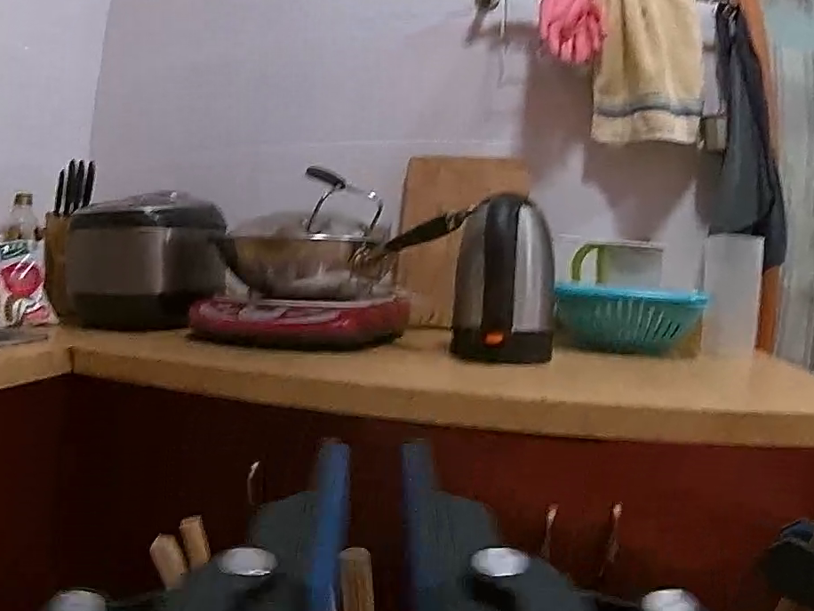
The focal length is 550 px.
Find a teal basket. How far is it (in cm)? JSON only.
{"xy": [598, 315], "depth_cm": 82.5}
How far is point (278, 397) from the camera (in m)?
0.64
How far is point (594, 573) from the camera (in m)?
0.55
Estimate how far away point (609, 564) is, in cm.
54.8
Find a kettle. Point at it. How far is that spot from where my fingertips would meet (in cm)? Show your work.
Where the fingertips would meet: pixel (373, 465), depth ~ 13.1 cm
Kettle: pixel (505, 279), depth ~ 70.6 cm
Forward = object depth - fingertip depth = 70.6 - 13.1 = 57.5 cm
Right of the fingertips ~ 17.2 cm
Down from the fingertips ~ -9.1 cm
Distance = sqrt(forward**2 + right**2 + down**2) = sqrt(57.5**2 + 17.2**2 + (-9.1)**2) = 60.7 cm
